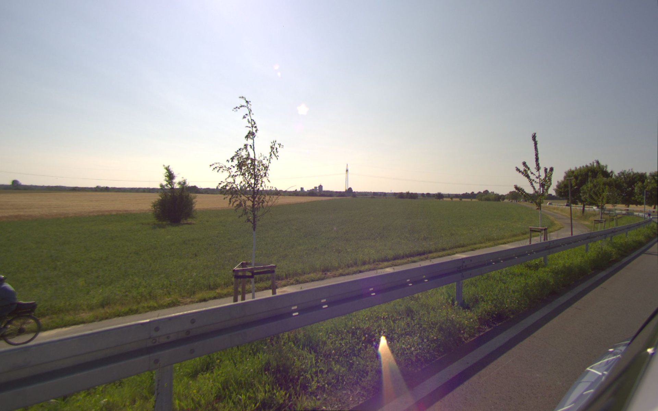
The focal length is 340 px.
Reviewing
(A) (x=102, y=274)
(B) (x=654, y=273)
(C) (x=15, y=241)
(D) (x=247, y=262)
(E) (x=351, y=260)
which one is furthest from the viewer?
(C) (x=15, y=241)

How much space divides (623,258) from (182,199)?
38.6 meters

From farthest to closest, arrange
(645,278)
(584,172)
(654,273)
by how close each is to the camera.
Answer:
1. (584,172)
2. (654,273)
3. (645,278)

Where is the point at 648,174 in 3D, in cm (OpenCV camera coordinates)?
(7493, -607, 7873)

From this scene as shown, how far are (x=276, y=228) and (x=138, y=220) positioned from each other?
729 inches

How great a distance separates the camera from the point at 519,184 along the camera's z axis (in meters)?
15.9

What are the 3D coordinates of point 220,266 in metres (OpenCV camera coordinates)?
(-5.14, 3.08, 16.78)

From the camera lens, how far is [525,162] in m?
15.2

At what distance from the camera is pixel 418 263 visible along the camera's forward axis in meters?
19.9

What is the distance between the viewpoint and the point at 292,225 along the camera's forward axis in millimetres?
36117

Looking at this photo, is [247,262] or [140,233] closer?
[247,262]

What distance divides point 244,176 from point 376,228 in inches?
1191

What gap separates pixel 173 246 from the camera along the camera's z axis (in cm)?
2225

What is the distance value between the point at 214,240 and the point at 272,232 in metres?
6.69

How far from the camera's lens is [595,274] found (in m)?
7.56

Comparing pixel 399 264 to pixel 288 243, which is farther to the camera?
pixel 288 243

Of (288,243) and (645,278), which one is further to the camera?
(288,243)

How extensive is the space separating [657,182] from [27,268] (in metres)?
98.0

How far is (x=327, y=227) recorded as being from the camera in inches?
1412

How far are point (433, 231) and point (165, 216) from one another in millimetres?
29086

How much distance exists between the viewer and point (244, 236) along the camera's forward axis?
2725 cm

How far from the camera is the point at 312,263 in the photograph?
1756 centimetres

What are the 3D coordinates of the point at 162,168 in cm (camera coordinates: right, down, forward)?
(-1886, -373, 3972)
